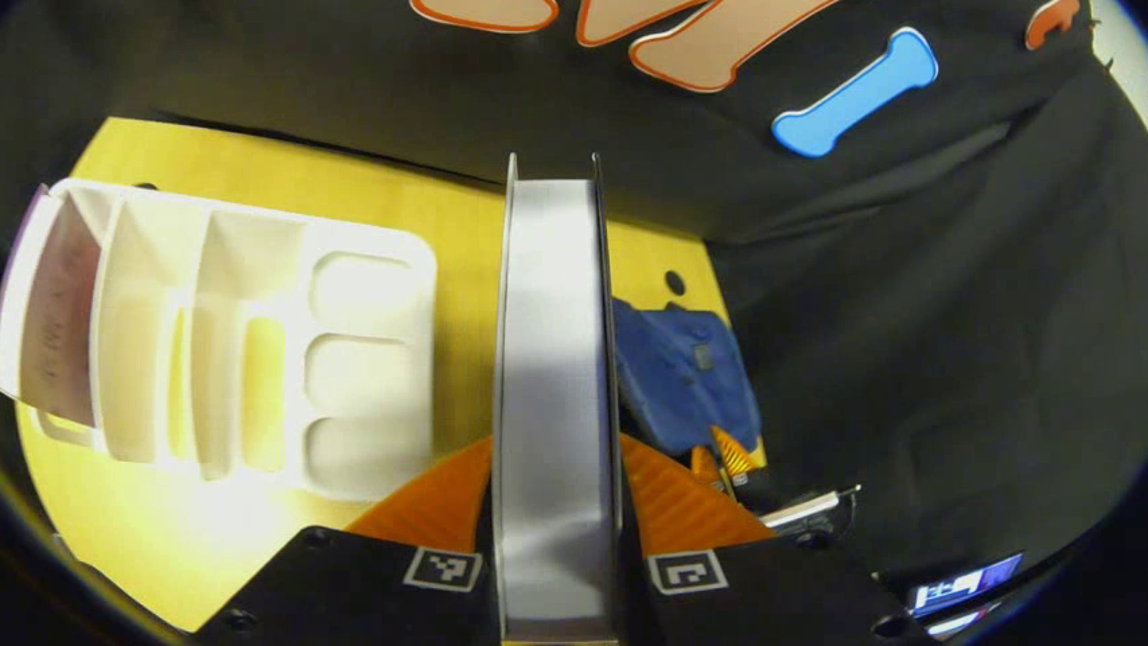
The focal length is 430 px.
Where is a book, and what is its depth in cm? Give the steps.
Pixel: (556, 405)
Endpoints: (494, 401), (614, 401)
Size in pixels = 614 − 494 = 120 px
Physical size ≈ 2.9 cm
Distance from the camera = focal length × physical size / size in pixels = 430 × 2.9 / 120 = 10.4 cm
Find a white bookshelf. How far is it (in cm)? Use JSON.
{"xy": [228, 339], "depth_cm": 33.5}
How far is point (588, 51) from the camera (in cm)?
33.5
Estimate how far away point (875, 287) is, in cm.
56.1
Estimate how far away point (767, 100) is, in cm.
39.4
